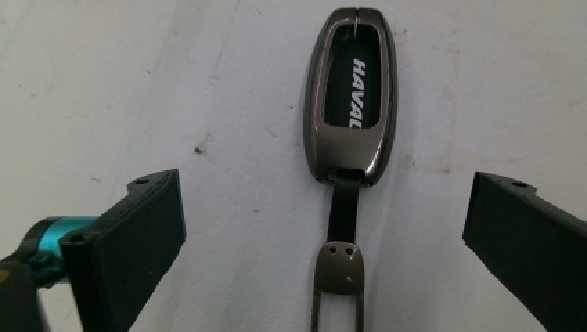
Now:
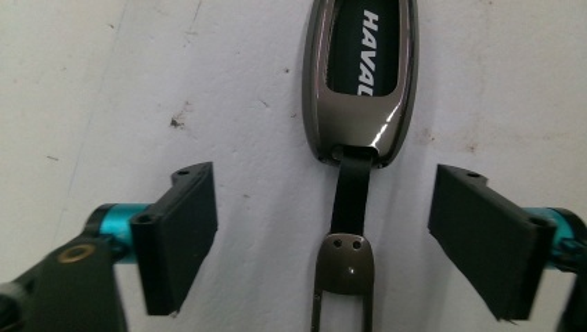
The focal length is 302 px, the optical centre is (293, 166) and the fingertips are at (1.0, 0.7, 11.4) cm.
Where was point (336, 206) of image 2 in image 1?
[331, 219]
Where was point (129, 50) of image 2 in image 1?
[162, 91]
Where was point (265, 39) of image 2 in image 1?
[273, 82]
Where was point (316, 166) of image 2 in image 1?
[315, 186]
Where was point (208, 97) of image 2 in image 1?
[226, 129]
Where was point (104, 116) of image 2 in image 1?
[140, 145]
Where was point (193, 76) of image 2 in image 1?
[214, 112]
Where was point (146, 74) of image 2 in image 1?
[175, 110]
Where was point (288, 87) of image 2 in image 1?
[292, 121]
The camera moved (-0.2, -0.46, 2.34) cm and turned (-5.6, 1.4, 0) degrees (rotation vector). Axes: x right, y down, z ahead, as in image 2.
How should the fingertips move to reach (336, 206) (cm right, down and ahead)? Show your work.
In image 1: (331, 219)
Lens distortion: small
Without the rotation = (331, 219) rotated by (5.6, -1.4, 0) degrees = (323, 189)
Parallax in y = 189 - 206 = -17 px
Pixels from centre = 189 - 166 = 23 px
Depth = (focal length · move down - pixels from centre · move ahead) / parallax = (302 · (-0.46) - 23 · 2.34) / (-17) = (-138.92 - 53.82) / (-17) = -192.74 / (-17) = 11.3 cm
Right of the camera = (x - centre x) · depth / focal length = (336 - 293) · 11.3 / 302 = 1.6 cm
Down from the camera = (y - centre y) · depth / focal length = (206 - 166) · 11.3 / 302 = 1.5 cm
From the fingertips = (right, down, depth) - fingertips = (1.6, 1.5, 11.3) - (1.0, 0.7, 11.4) = (0.6, 0.8, -0.1) cm
Is that point where the fingertips would close? yes
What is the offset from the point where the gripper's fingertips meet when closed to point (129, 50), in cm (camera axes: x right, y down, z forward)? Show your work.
In image 1: (162, 91)
Lens distortion: small
Without the rotation = (162, 91) rotated by (5.6, -1.4, 0) degrees = (149, 58)
Parallax in x = 149 - 129 = 20 px
Pixels from centre = 149 - 293 = -144 px
Depth = (focal length · move right - pixels from centre · move ahead) / parallax = (302 · (-0.2) - (-144) · 2.34) / 20 = (-60.4 - (-336.96)) / 20 = 276.56 / 20 = 13.8 cm
Right of the camera = (x - centre x) · depth / focal length = (129 - 293) · 13.8 / 302 = -7.5 cm
Down from the camera = (y - centre y) · depth / focal length = (50 - 166) · 13.8 / 302 = -5.3 cm
From the fingertips = (right, down, depth) - fingertips = (-7.5, -5.3, 13.8) - (1.0, 0.7, 11.4) = (-8.5, -6.0, 2.4) cm
Is that point where the fingertips would close? no
